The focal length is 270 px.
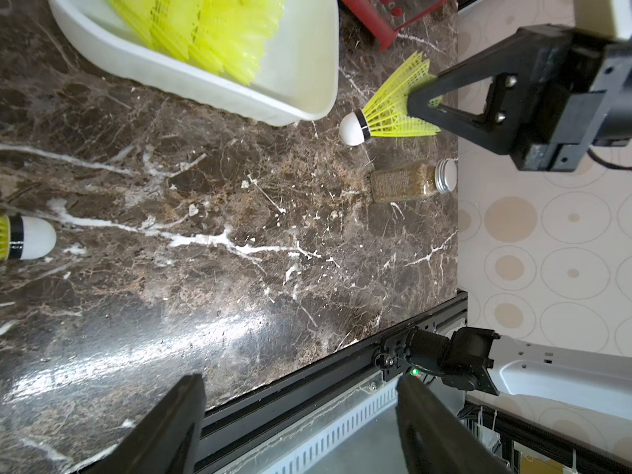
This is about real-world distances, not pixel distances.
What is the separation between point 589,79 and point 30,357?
0.383 metres

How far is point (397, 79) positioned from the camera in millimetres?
219

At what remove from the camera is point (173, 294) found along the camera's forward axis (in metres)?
0.239

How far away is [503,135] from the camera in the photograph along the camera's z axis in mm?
200

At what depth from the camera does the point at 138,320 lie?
0.219 metres

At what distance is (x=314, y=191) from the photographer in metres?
0.360

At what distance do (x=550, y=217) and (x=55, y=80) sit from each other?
2.803ft

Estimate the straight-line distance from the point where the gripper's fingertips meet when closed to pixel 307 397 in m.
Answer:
0.303

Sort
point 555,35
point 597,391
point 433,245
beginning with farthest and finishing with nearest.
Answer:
point 433,245 > point 597,391 > point 555,35

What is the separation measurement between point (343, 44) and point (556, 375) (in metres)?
0.502

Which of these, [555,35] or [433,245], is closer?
[555,35]

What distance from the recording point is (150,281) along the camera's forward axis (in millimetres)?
225

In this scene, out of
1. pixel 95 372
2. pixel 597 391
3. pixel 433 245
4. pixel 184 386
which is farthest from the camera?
pixel 433 245

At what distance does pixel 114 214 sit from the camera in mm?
206

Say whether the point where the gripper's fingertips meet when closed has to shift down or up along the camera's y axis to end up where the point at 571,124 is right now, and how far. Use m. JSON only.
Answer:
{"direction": "up", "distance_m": 0.111}

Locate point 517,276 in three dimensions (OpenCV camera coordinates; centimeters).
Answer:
(48.9, 9.1, 68.4)

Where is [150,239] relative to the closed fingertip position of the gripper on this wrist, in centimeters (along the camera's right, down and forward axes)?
(-14.0, -4.8, 13.0)

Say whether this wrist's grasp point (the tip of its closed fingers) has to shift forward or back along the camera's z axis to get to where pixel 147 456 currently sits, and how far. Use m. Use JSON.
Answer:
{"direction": "back", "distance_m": 0.036}

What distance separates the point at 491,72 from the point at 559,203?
616 millimetres

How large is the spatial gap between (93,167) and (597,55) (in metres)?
0.327

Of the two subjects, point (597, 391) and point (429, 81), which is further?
point (597, 391)

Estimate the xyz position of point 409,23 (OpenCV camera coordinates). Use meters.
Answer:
(0.135, -0.293, 0.398)

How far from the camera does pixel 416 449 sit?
3.30 inches

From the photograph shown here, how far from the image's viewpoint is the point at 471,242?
74.8 centimetres

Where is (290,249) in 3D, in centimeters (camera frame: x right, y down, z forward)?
(-3.4, 1.5, 33.3)

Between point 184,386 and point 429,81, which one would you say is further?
point 429,81

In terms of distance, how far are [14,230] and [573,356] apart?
56.8 centimetres
